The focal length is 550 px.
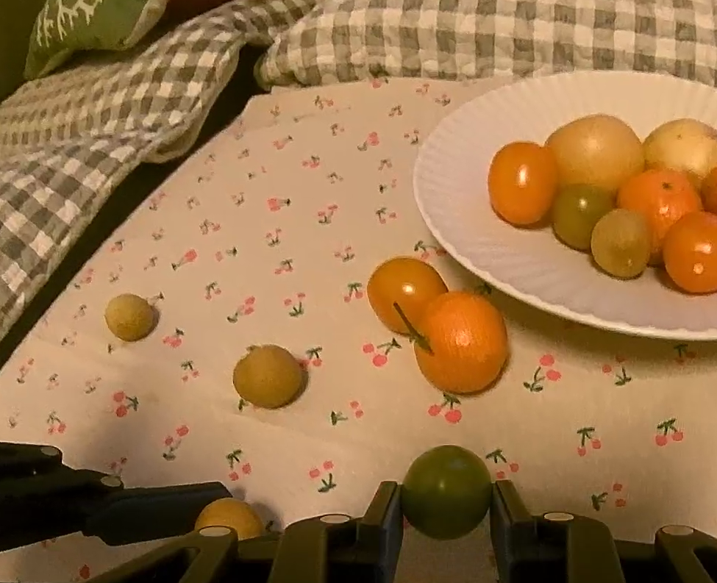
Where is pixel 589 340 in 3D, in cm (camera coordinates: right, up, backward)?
(9.3, -1.9, -20.8)

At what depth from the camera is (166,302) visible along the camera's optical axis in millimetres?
299

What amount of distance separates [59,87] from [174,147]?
32.3cm

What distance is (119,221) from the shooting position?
0.389 meters

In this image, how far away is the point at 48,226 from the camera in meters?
0.345

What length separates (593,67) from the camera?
345 mm

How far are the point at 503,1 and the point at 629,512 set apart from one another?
1.211ft

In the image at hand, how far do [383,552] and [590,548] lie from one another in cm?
3.8

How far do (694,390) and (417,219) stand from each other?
0.542 ft

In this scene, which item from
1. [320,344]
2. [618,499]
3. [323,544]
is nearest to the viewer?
[323,544]

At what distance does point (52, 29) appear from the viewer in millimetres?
521

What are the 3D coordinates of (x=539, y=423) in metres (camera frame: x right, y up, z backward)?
(0.066, -0.048, -0.188)

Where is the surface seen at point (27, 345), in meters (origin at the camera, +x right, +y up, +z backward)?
(-0.221, -0.027, -0.314)

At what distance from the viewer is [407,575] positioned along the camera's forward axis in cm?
16.1

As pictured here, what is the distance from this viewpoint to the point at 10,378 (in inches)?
11.69

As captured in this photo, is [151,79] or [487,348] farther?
[151,79]

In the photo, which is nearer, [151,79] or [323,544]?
[323,544]

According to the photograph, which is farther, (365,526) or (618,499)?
(618,499)

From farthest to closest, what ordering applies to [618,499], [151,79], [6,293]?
[151,79], [6,293], [618,499]

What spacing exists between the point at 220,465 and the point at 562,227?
0.173 meters

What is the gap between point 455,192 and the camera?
24.1 centimetres

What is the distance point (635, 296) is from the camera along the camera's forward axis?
185mm

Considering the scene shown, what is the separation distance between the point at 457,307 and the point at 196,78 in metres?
0.342
